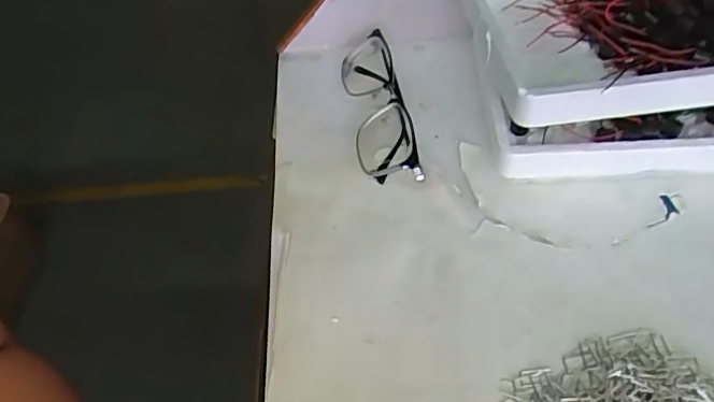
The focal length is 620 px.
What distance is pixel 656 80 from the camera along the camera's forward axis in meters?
0.351

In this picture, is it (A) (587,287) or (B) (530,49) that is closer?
(A) (587,287)

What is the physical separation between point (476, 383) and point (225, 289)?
1077 mm

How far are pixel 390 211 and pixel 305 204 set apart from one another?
0.178 feet

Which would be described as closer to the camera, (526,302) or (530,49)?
(526,302)

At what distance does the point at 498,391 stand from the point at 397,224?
12.0 cm

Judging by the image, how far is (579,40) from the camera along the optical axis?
1.270 ft

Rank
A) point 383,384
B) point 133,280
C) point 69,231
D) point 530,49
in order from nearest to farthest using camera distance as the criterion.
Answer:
point 383,384
point 530,49
point 133,280
point 69,231

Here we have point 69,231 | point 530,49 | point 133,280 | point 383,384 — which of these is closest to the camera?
point 383,384

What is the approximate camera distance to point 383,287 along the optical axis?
0.354 m

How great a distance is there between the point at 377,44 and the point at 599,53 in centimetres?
16.5

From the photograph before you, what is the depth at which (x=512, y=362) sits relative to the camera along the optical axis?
12.36 inches

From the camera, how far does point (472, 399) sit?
11.91 inches

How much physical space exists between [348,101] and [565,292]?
209 mm

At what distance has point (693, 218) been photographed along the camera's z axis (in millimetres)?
369

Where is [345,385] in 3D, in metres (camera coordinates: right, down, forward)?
(-0.006, 0.094, 0.313)

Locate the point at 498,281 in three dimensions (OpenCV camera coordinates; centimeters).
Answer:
(8.0, 4.5, 34.8)

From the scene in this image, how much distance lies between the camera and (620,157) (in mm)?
379

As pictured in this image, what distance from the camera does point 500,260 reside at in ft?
1.175

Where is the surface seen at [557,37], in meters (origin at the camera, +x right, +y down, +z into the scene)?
(0.128, -0.104, 0.392)

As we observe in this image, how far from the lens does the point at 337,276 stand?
362mm

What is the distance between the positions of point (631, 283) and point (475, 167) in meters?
0.118
